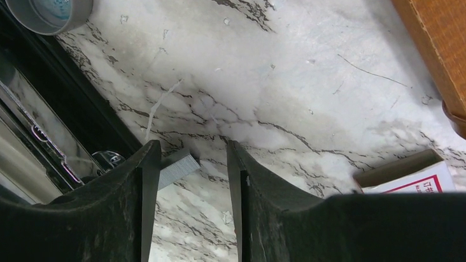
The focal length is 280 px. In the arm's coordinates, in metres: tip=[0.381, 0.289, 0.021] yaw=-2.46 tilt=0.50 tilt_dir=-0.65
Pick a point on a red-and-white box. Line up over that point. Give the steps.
Red-and-white box: pixel (417, 174)
Where the gripper would land: (196, 141)
Offset right in the picture ≈ 0.109 m
Offset up in the picture ≈ -0.005 m
Picture right, in the arm's axes = (cos(yaw), sin(yaw)) = (cos(-2.46), sin(-2.46)) = (-0.777, -0.630)
Picture up, in the arm's axes = (-sin(yaw), cos(yaw)) = (0.630, -0.777)
Move = offset right × picture right + offset up × picture up = 0.109 × (-0.777, -0.630) + (-0.005) × (0.630, -0.777) = (-0.088, -0.065) m
New position = tip + move = (0.381, 0.289) + (-0.088, -0.065) = (0.293, 0.224) m
Length of the move = √((-0.088)² + (-0.065)²) = 0.109 m
Lined up before the move (within 0.02 m)? 0.109 ≥ 0.02, so no
